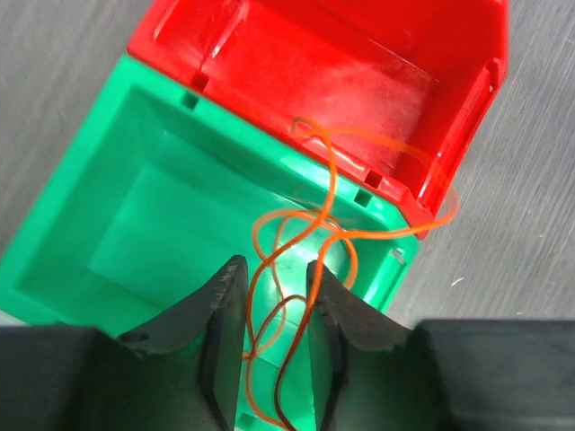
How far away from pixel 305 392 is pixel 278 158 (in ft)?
0.434

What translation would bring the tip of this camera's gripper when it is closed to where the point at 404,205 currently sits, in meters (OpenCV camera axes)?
(0.060, -0.024, 0.035)

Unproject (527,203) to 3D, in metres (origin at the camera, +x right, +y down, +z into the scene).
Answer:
(0.169, -0.009, 0.274)

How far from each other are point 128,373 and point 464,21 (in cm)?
23.6

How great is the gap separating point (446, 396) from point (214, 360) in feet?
0.177

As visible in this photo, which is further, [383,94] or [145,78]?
[383,94]

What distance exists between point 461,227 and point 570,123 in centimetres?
11.3

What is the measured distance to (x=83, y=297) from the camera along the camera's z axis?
0.620 ft

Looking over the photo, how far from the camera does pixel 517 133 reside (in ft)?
0.901

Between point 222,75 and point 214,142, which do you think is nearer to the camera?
point 214,142

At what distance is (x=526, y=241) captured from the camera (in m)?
0.273

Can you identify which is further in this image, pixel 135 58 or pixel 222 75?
pixel 222 75

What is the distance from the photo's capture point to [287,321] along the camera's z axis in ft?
0.813

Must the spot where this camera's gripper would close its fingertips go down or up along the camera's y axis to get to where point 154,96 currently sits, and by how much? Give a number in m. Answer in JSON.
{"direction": "up", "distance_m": 0.071}

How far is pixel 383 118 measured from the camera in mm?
259

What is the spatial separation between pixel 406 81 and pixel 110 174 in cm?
19.5

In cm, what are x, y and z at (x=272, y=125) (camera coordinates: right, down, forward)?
(-0.7, -4.0, 17.3)

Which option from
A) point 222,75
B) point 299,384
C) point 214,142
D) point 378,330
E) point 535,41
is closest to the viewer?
point 378,330

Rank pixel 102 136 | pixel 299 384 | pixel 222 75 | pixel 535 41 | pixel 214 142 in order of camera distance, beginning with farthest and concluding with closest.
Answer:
pixel 535 41
pixel 222 75
pixel 299 384
pixel 214 142
pixel 102 136

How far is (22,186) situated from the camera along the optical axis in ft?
0.760

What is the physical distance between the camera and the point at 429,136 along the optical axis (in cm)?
23.8

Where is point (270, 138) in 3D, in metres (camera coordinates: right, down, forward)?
(-0.007, -0.034, 0.174)

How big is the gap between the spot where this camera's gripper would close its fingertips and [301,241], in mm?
101

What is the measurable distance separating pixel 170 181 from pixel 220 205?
0.034 meters

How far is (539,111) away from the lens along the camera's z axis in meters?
0.277

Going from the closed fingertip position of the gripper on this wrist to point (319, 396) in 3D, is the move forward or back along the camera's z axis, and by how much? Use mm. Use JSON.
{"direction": "back", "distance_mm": 58}

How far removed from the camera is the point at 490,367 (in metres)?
0.032
